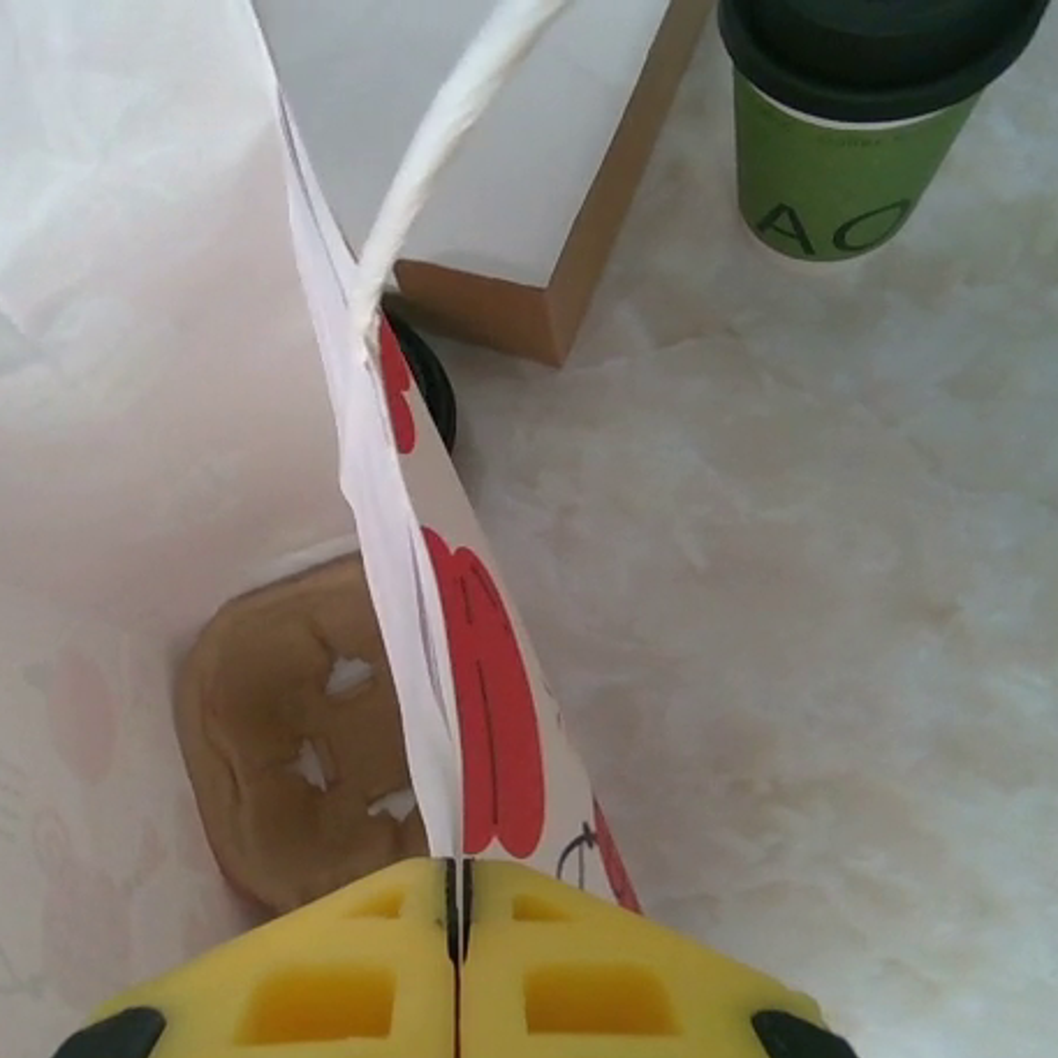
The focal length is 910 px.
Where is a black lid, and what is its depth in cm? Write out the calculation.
Pixel: (839, 59)
Edges: (735, 61), (1012, 61)
Size in pixels = 1012 − 735 = 277 px
Physical size ≈ 7.3 cm
Distance = focal length × physical size / size in pixels = 910 × 7.3 / 277 = 24.0 cm
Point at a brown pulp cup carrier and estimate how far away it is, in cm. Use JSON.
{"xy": [283, 700], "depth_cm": 31.6}
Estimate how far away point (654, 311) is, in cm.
36.3
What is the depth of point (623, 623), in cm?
33.3
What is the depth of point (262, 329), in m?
0.20
